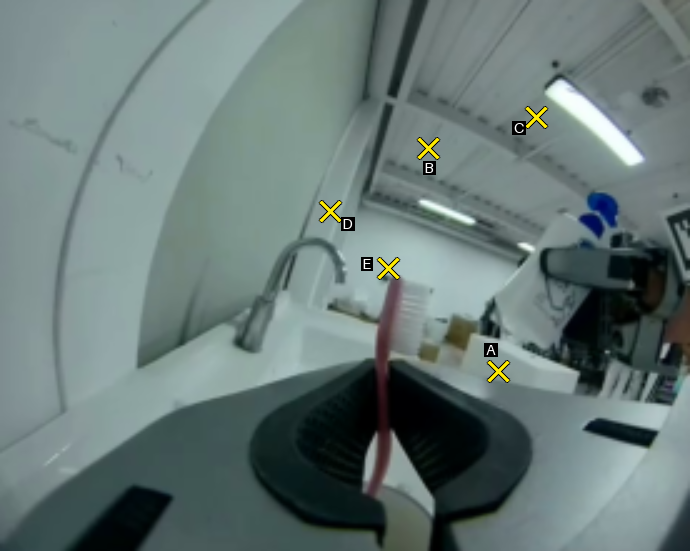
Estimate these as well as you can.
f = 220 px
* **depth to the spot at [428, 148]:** 2.7m
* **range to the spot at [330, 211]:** 1.8m
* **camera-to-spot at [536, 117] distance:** 1.4m
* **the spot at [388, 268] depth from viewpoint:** 4.5m
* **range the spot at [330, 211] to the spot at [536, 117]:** 2.2m
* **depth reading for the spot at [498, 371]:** 2.5m
